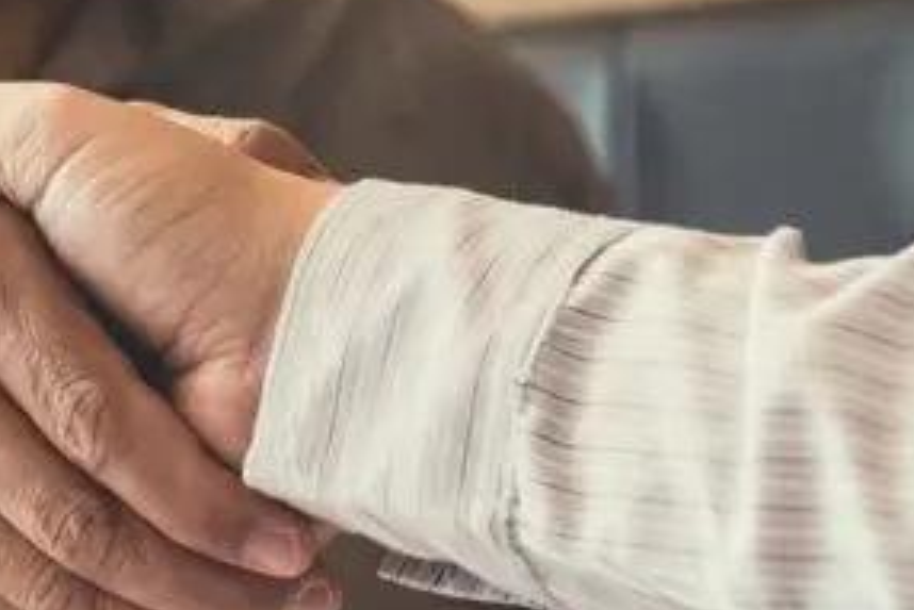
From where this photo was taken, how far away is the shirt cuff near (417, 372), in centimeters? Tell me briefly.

Around 92.9 cm.

